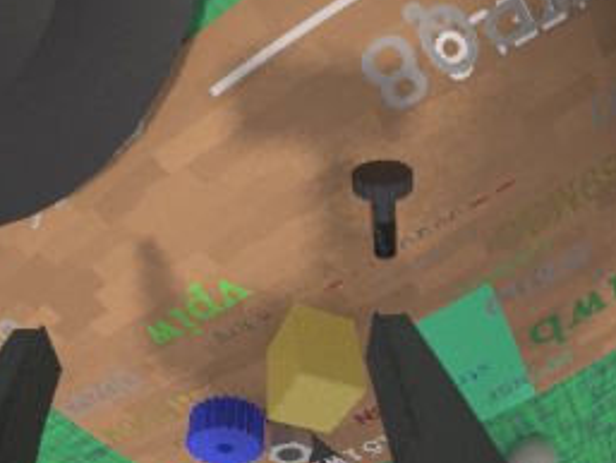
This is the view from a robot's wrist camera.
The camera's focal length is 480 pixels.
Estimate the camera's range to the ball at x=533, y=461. 28.9 cm
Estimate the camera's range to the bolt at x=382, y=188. 17.3 cm
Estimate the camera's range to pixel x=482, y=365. 26.4 cm
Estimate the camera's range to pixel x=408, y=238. 21.4 cm
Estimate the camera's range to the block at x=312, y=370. 19.3 cm
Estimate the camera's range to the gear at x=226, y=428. 24.4 cm
